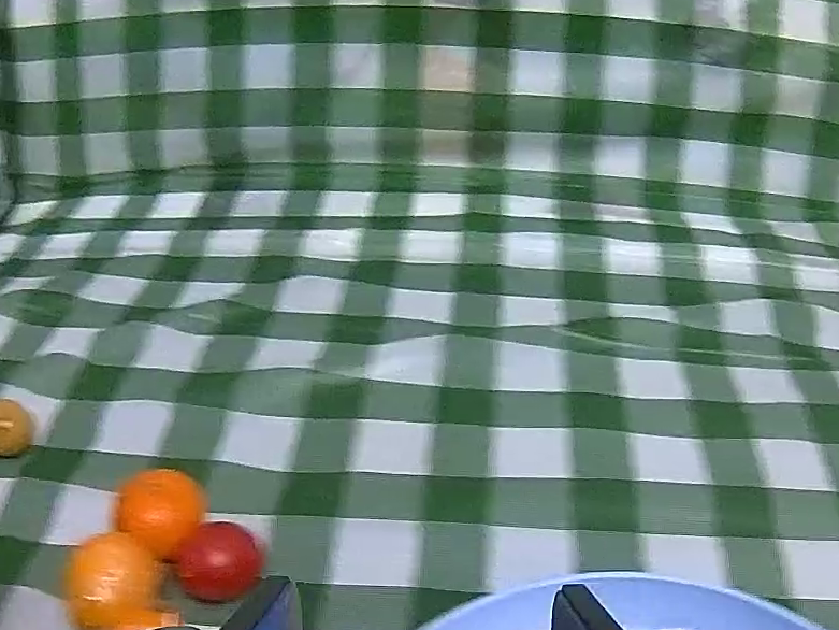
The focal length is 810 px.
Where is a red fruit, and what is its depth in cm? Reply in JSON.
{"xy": [221, 560], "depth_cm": 28.2}
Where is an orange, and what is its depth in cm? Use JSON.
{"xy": [162, 506], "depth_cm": 29.3}
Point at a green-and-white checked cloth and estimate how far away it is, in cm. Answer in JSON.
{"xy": [741, 138], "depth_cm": 50.6}
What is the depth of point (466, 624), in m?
0.25
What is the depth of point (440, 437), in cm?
35.6
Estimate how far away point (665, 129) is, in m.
0.51
